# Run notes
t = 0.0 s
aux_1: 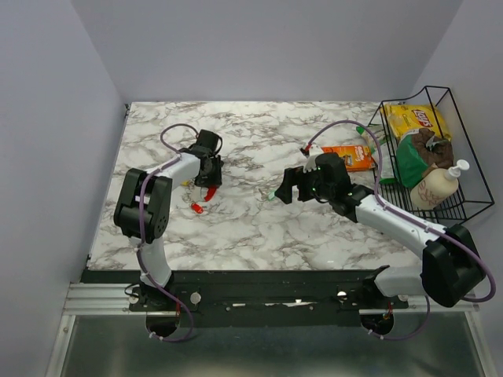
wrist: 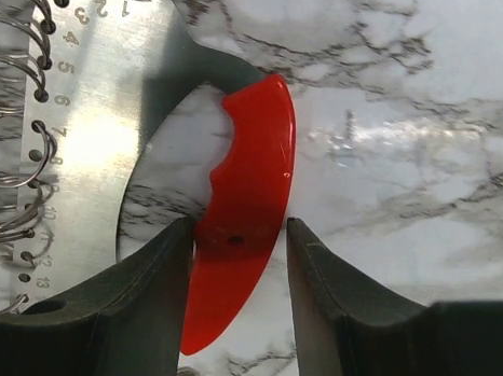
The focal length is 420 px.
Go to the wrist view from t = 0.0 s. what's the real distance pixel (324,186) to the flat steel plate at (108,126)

approximately 0.075m

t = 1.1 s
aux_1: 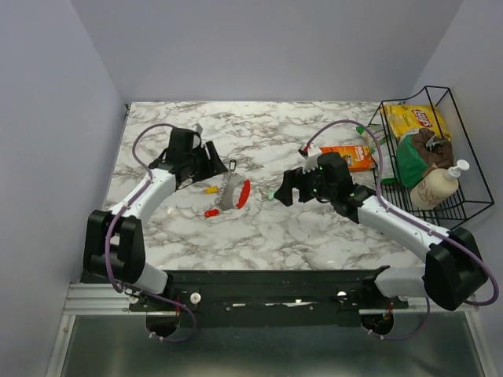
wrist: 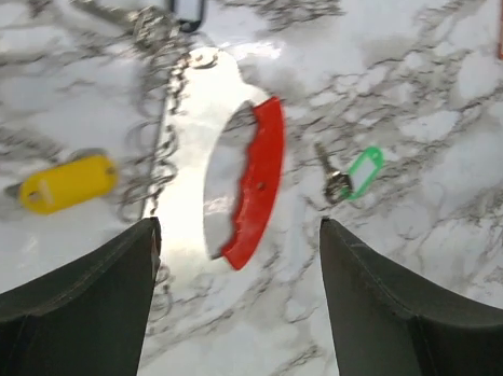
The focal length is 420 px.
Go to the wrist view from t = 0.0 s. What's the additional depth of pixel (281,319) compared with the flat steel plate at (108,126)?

approximately 0.045m

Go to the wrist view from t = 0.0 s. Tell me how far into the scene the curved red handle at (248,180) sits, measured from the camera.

approximately 0.138m

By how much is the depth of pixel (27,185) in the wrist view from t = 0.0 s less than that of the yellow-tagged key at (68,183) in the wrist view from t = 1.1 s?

0.078m

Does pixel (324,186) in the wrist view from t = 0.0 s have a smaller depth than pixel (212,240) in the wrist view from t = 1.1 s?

yes

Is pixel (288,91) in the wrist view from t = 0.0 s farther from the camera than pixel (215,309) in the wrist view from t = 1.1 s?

no

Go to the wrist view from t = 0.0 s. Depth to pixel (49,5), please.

approximately 0.116m

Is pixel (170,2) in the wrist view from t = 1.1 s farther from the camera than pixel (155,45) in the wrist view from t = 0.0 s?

yes

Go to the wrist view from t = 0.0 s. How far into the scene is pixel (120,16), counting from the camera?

approximately 0.119m

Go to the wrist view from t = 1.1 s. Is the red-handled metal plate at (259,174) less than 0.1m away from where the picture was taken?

no

